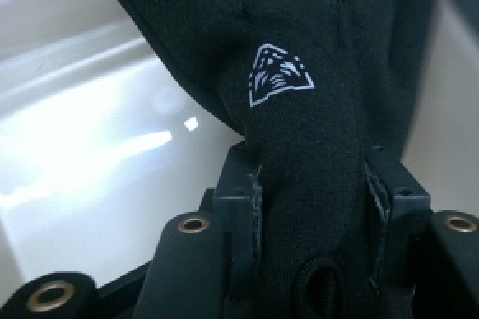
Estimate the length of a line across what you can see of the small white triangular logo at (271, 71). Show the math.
True size ≈ 1.4 cm
Edges: (250, 78), (301, 62)
Size in the image = √((301 − 250)² + (78 − 62)²) = 53 px
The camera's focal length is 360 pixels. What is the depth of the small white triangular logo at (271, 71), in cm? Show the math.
Distance = focal length × true size ÷ size in the image = 360 × 1.4 ÷ 53 = 9.5 cm
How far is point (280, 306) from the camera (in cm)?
7.8
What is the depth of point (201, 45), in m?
0.101
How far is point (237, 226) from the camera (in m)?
0.080
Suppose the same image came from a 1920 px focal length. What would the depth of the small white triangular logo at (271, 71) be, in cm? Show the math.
Distance = focal length × true size ÷ size in the image = 1920 × 1.4 ÷ 53 = 50.7 cm
